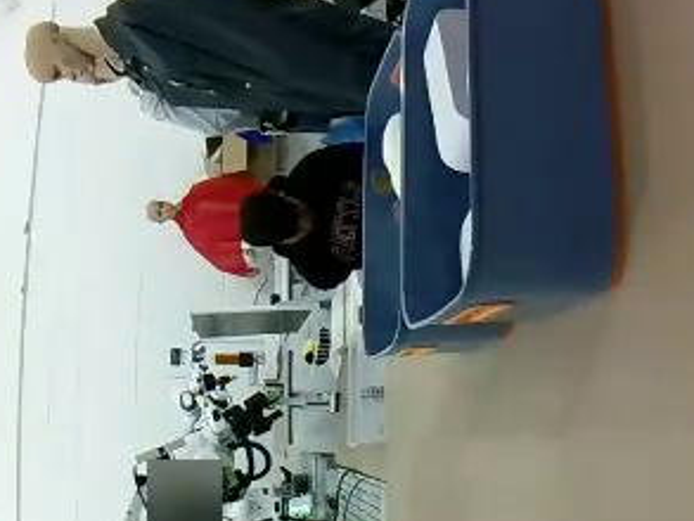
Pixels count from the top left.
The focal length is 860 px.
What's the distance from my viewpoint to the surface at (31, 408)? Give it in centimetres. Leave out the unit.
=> 461.0
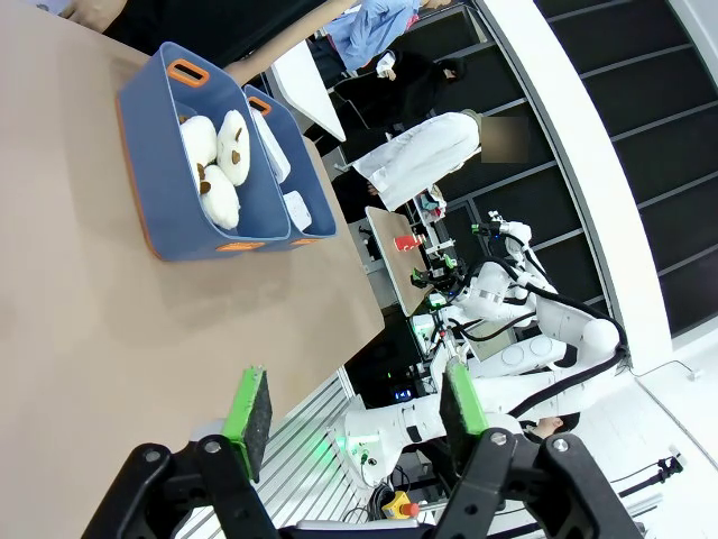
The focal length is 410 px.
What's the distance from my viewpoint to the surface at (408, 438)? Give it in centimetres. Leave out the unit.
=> 93.9
